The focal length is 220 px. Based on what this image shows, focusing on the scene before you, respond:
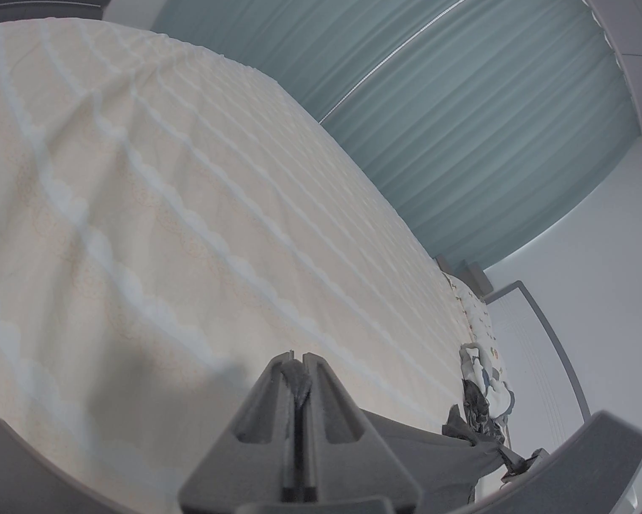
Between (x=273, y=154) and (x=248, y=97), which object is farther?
(x=248, y=97)

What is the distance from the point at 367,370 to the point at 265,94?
2.490 ft

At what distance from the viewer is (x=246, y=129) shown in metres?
0.327

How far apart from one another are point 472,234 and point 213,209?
6.218 feet

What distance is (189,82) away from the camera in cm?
27.1

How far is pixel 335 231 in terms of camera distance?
1.225ft

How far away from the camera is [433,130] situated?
120.3 centimetres

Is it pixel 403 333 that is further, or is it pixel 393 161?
pixel 393 161

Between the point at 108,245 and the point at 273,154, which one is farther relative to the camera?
the point at 273,154

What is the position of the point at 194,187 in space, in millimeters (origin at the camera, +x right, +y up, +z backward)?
(-119, 66, -180)

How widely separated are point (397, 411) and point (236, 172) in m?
0.360

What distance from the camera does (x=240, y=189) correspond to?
232mm

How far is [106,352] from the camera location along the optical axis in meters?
0.076

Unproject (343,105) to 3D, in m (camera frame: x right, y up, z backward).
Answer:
(0.159, 0.949, -1.206)

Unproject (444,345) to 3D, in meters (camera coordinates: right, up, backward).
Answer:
(0.345, -0.245, -0.552)

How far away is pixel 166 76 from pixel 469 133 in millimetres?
1615

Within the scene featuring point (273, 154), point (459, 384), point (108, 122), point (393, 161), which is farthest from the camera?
point (393, 161)

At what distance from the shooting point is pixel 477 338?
962 mm

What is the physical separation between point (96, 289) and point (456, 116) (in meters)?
1.696

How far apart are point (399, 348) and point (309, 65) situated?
5.058 ft

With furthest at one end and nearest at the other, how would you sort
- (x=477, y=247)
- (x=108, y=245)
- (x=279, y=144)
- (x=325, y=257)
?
(x=477, y=247) → (x=279, y=144) → (x=325, y=257) → (x=108, y=245)

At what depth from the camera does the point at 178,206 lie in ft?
0.513

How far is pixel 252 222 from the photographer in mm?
221
